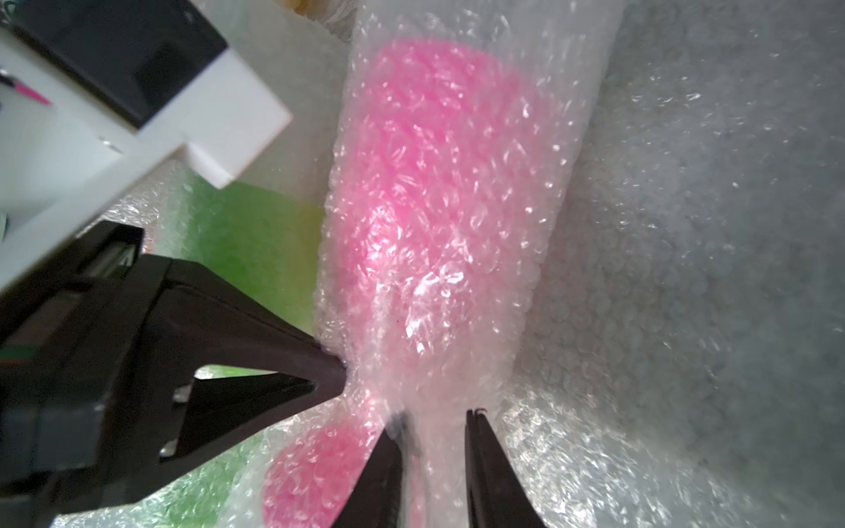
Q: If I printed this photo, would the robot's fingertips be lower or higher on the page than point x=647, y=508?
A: higher
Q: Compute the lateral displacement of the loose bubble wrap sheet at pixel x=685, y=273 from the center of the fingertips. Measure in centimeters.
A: 11.1 centimeters right
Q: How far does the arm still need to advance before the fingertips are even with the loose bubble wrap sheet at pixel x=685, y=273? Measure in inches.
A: 2.0 inches
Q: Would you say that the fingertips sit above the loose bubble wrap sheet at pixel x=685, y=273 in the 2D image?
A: no
